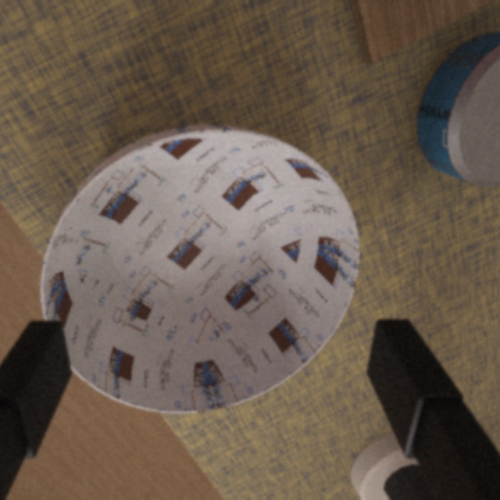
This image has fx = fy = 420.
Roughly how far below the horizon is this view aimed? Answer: 58°
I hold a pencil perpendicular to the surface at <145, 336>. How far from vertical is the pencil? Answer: 52°
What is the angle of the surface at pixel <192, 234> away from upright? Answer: 90°
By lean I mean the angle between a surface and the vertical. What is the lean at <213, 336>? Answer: 38°
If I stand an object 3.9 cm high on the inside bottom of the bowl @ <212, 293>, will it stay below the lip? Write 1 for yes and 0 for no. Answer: 1
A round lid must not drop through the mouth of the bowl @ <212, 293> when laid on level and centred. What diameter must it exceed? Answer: 15.3 cm
